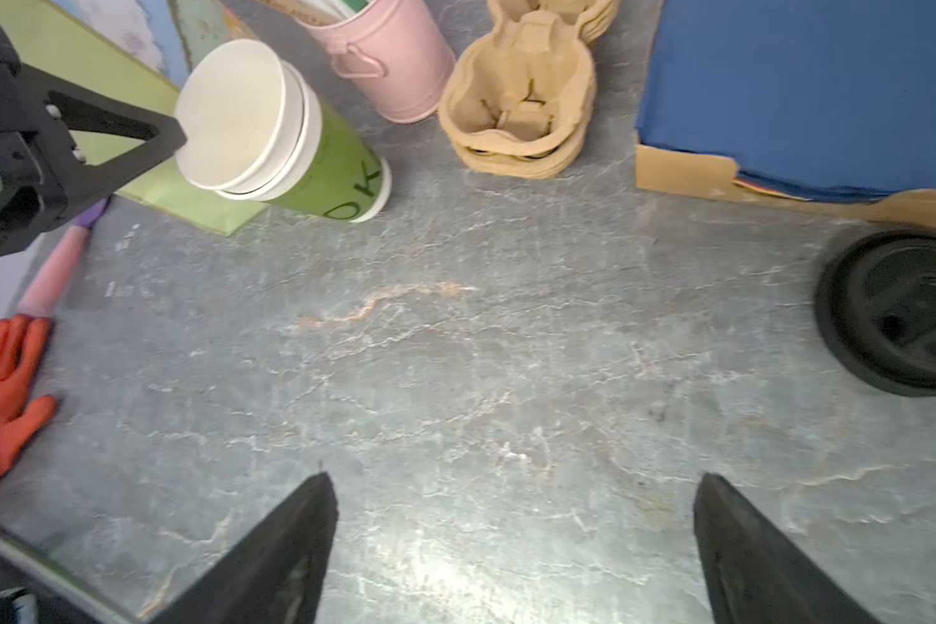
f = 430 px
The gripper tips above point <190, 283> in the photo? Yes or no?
no

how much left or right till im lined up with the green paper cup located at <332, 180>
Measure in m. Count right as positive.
-0.129

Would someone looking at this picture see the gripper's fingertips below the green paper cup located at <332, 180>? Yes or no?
yes

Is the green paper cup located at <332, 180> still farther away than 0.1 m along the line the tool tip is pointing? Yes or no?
yes

